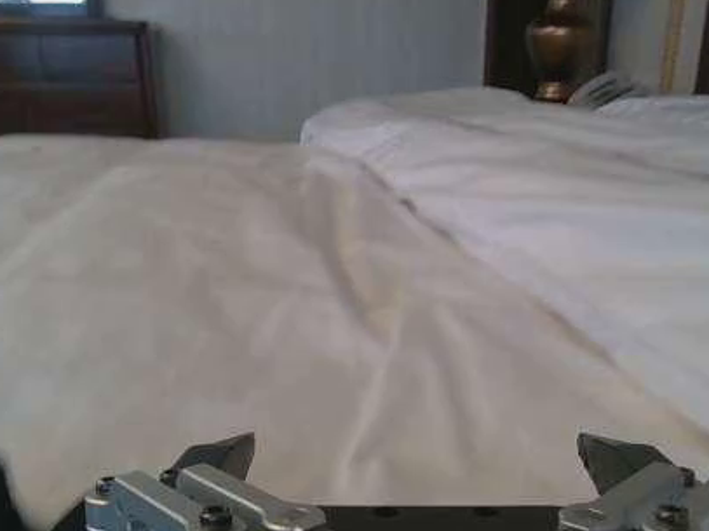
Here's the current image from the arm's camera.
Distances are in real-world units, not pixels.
Please determine how far apart the point at (18, 117) and the point at (702, 91) are.

Roughly 2.39 metres.

Please determine how far apart the point at (342, 410) and the point at (100, 61) are.

Roughly 2.65 metres.

Please determine how far apart the point at (608, 96) and the point at (316, 145) are.

Roughly 0.97 metres.

